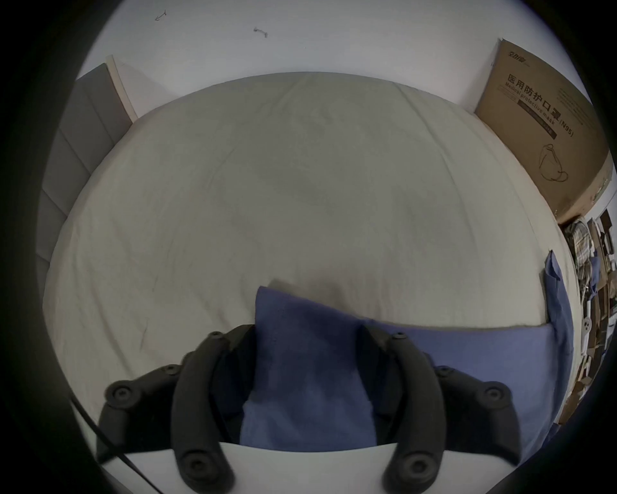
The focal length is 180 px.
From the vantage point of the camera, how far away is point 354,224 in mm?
134

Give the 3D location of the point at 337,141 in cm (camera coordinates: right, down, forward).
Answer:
(3.3, -12.1, 18.5)

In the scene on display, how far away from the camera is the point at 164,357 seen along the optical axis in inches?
3.38

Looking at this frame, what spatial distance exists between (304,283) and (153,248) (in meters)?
0.138

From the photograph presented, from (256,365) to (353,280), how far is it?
0.279 feet

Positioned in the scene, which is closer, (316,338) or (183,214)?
(316,338)

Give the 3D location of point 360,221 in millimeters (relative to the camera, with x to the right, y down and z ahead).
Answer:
(40, -20, 136)

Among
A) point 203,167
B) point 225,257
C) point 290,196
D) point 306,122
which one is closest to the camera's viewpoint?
point 225,257

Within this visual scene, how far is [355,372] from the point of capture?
100 millimetres

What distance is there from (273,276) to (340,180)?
0.102 m

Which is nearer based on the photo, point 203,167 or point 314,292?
point 314,292

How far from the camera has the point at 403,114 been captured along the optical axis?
25.1 centimetres

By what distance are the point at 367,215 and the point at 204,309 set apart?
0.138 m

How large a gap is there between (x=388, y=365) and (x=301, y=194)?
0.439 feet

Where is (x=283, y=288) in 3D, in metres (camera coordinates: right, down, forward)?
(-0.016, 0.026, 0.113)

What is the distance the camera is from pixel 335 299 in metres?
0.110

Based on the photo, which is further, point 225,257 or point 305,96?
point 305,96

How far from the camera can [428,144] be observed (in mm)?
202

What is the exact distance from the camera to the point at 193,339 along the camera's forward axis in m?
0.095

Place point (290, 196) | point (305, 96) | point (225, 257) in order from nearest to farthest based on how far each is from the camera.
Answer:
point (225, 257)
point (290, 196)
point (305, 96)

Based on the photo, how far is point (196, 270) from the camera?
11.6 cm

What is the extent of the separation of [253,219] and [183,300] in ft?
0.266

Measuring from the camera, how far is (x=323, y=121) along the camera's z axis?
21.1 cm
